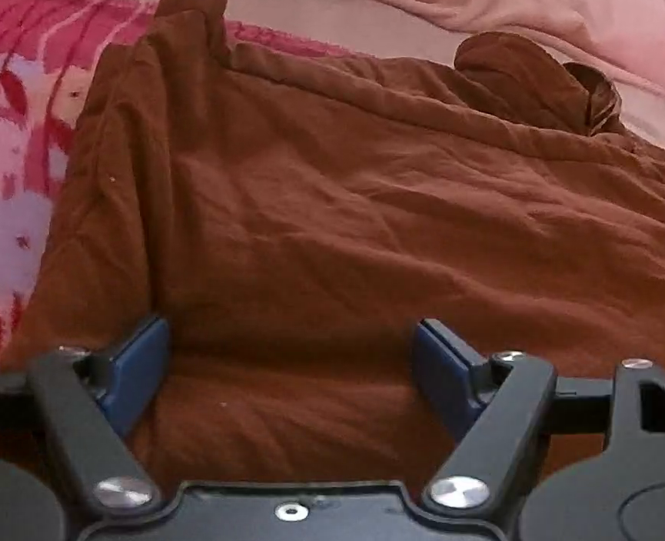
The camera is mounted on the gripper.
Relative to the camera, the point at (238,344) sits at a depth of 15.0 centimeters.
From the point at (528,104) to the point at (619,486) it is 34.1 centimeters.
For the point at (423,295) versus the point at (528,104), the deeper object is the point at (528,104).
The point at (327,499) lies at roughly 6.5 centimeters from the camera.
